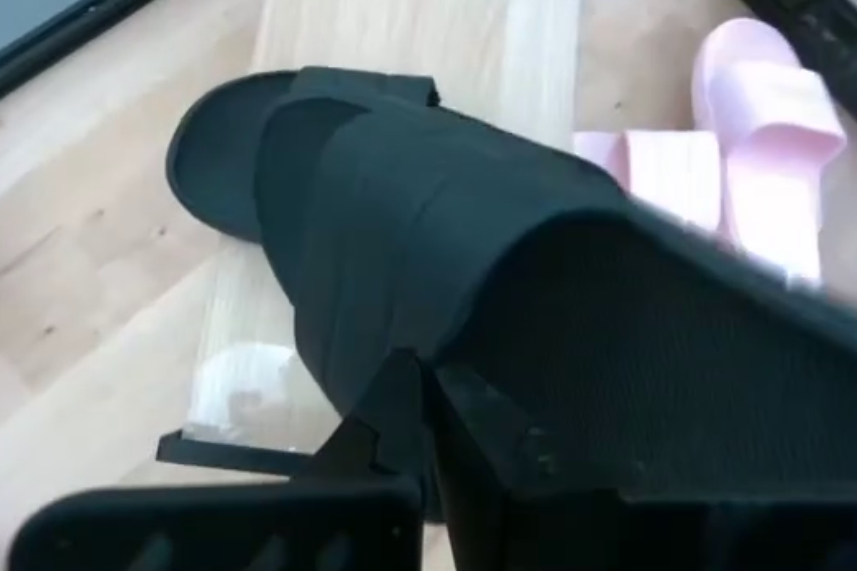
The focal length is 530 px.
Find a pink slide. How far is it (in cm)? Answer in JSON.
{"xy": [762, 97], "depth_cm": 42.5}
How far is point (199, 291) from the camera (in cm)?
42.3
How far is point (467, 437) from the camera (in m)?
0.074
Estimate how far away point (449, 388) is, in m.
0.087
